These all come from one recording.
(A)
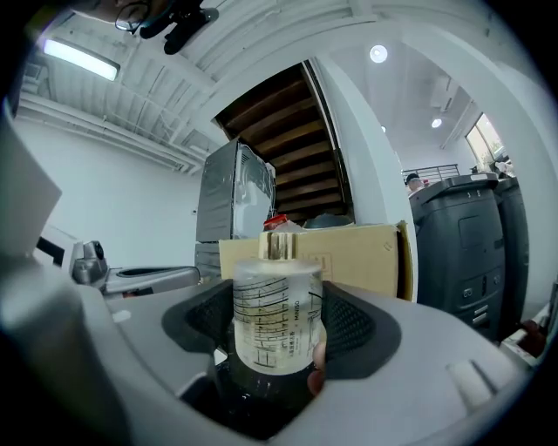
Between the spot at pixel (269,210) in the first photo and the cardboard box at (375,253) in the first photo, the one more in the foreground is the cardboard box at (375,253) in the first photo.
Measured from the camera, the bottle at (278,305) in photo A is 6 cm away.
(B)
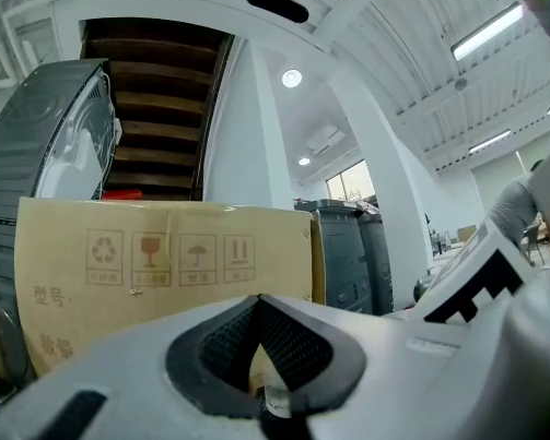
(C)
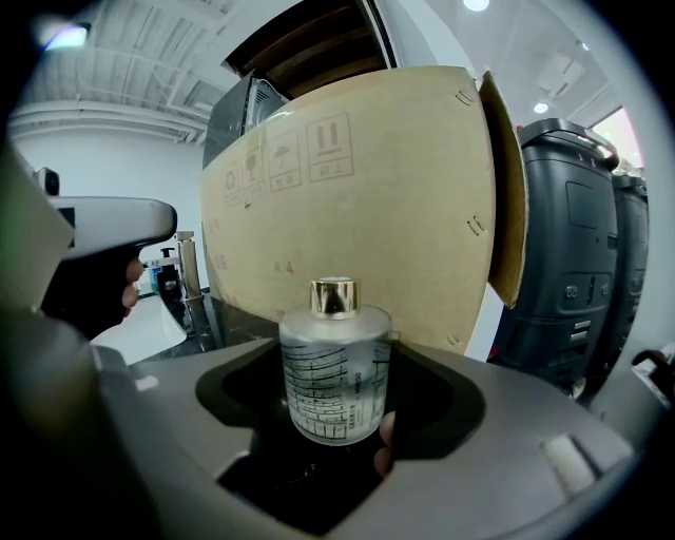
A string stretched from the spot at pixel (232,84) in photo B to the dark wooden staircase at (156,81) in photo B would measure 64 cm.
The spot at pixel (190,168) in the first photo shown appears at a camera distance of 205 cm.
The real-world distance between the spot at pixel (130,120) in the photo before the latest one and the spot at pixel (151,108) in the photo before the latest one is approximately 26 cm.
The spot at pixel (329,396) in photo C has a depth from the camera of 6 cm.
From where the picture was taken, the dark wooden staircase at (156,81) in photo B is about 89 cm away.
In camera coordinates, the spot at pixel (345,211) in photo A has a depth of 196 cm.
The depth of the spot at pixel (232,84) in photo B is 110 cm.
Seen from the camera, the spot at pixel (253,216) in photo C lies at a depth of 20 cm.
